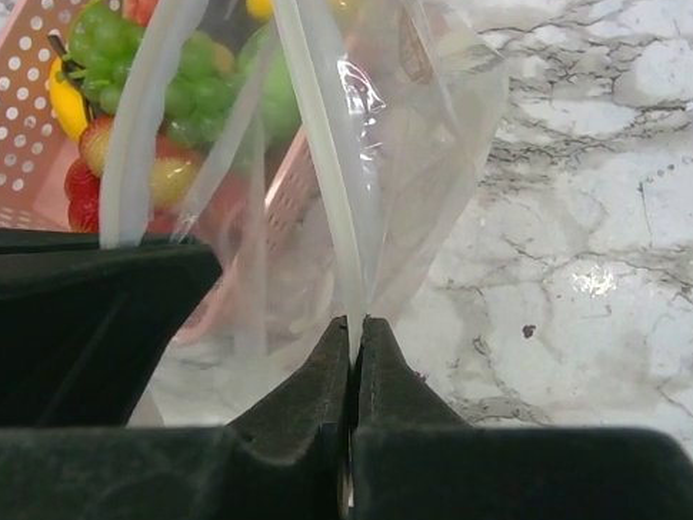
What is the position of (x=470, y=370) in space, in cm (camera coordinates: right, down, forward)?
(8.3, 7.4, 36.7)

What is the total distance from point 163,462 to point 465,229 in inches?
14.12

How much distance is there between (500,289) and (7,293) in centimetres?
30.5

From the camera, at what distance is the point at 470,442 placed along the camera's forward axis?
3.2 centimetres

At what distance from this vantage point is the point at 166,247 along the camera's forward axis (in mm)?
158

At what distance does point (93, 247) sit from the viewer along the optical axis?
0.474ft

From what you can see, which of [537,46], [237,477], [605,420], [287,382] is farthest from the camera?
[537,46]

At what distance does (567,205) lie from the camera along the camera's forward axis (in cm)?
36.7

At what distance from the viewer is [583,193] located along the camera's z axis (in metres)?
0.365

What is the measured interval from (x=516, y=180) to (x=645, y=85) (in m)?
0.109

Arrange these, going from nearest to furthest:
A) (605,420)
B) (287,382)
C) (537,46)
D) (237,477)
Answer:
(237,477)
(287,382)
(605,420)
(537,46)

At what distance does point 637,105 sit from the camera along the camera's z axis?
0.365 meters

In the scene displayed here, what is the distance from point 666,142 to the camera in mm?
359

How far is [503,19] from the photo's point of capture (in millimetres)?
389

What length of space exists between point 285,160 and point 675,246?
0.256 m

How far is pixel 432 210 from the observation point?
0.375 m

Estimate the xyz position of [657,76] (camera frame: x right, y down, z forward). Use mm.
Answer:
(212, -125, 364)

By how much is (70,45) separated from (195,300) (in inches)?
9.73

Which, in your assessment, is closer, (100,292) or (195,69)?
(100,292)

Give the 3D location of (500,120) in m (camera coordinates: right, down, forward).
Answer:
(0.107, -0.097, 0.381)

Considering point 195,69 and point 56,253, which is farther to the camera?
point 195,69

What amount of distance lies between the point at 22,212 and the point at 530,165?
35.9cm

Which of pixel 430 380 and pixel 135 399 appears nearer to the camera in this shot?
pixel 135 399
